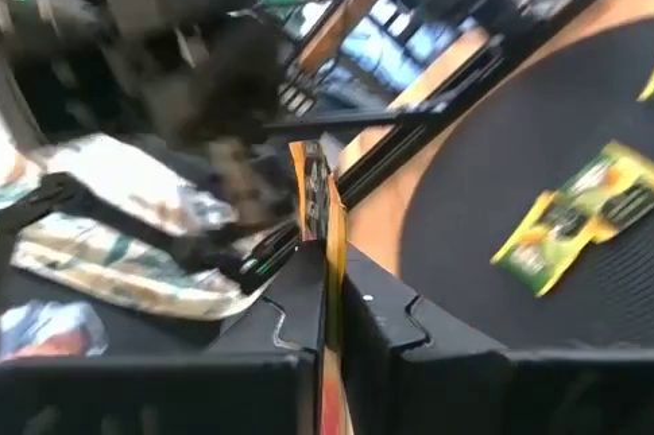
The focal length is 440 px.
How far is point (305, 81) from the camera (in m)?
1.83
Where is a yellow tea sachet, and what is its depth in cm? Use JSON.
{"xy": [536, 255], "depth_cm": 37.4}
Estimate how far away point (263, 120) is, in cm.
20.7
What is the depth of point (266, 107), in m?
0.20
